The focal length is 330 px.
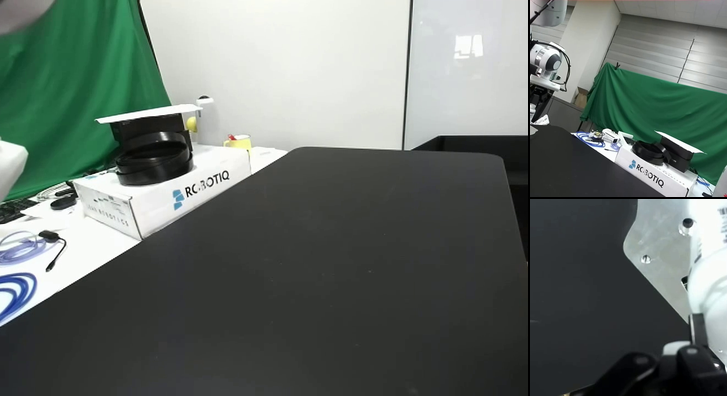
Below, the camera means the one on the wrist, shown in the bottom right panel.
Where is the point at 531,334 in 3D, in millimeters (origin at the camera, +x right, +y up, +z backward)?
(-103, -40, -385)

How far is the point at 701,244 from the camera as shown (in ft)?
0.604

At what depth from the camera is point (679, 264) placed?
298mm

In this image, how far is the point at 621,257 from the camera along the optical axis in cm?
31.5

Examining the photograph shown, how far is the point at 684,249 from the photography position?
0.288 m

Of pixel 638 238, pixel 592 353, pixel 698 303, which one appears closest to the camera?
pixel 698 303

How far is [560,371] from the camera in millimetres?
413

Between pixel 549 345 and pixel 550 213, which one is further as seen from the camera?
pixel 549 345

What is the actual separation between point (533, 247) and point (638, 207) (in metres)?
0.108

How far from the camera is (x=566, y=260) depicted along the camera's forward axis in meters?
0.325

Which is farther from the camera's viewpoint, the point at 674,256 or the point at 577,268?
the point at 577,268

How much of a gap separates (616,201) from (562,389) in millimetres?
253

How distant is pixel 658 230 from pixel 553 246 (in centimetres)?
9.9

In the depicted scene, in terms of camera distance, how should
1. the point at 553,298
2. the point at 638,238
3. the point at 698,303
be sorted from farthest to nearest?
the point at 553,298, the point at 638,238, the point at 698,303

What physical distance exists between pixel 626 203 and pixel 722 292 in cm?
16.2

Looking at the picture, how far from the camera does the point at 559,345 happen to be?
389 mm

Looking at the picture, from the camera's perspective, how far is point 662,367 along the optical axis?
0.405ft

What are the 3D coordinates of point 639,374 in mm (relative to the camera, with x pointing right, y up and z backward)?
(4, -25, -111)

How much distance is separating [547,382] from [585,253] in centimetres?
19.0

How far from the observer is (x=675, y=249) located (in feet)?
0.948

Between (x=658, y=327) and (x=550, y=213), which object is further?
(x=658, y=327)

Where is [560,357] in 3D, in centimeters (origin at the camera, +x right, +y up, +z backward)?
(-7.6, -6.9, -40.0)

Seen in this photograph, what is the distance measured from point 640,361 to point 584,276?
224mm
